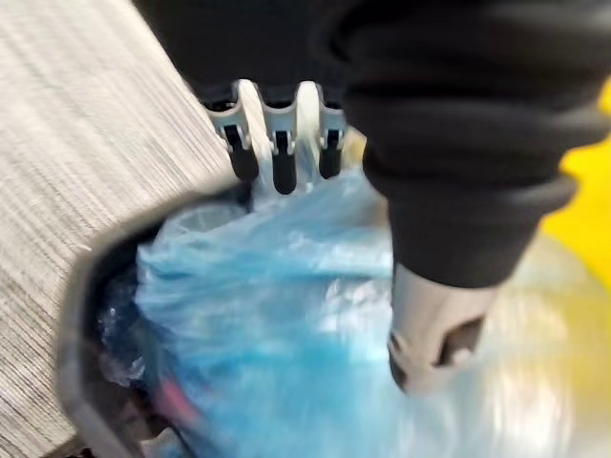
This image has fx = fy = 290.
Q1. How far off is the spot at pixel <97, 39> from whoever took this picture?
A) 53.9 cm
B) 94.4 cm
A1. A

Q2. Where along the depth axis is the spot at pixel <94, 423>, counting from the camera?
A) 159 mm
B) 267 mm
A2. A

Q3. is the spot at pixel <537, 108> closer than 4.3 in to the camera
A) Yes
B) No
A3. A

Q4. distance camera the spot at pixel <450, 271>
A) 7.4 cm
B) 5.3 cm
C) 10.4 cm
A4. A

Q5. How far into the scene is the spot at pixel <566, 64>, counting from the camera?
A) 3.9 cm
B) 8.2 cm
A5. A

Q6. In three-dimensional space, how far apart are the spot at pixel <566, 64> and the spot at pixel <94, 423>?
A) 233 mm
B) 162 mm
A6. A

